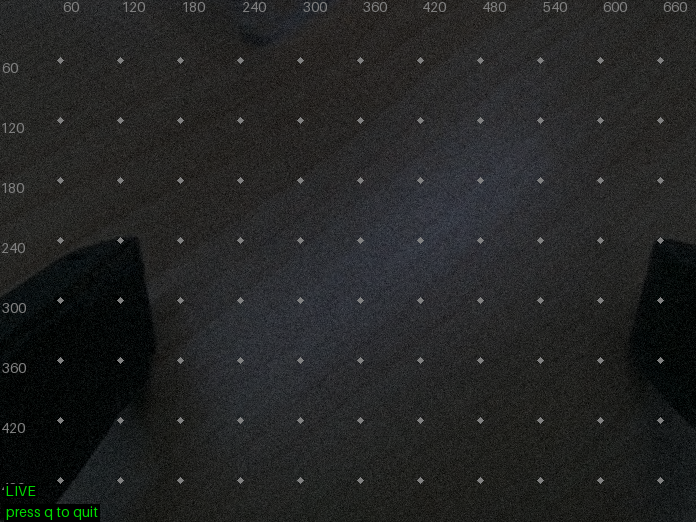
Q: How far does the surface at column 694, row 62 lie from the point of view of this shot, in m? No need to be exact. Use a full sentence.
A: The estimated depth of the surface at column 694, row 62 from the camera is 0.13 m.
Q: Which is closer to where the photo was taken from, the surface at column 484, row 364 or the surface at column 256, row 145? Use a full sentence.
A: Between the surface at column 484, row 364 and the surface at column 256, row 145, the one that comes first in depth is the surface at column 484, row 364.
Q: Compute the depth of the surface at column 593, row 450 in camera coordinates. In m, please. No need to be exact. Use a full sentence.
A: The depth of the surface at column 593, row 450 is 0.09 m.
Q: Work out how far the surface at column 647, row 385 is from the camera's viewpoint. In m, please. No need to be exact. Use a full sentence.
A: The camera sees the surface at column 647, row 385 at a depth of 0.09 m.
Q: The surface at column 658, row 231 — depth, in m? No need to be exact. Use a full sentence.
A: The surface at column 658, row 231 has a depth from the camera of 0.11 m.
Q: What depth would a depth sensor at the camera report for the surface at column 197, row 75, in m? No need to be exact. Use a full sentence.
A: Measured from the camera, the surface at column 197, row 75 is 0.12 m away.
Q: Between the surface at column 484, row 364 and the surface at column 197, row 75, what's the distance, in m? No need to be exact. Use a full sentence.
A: The surface at column 197, row 75 lies at a distance from the surface at column 484, row 364 of about 0.10 m.
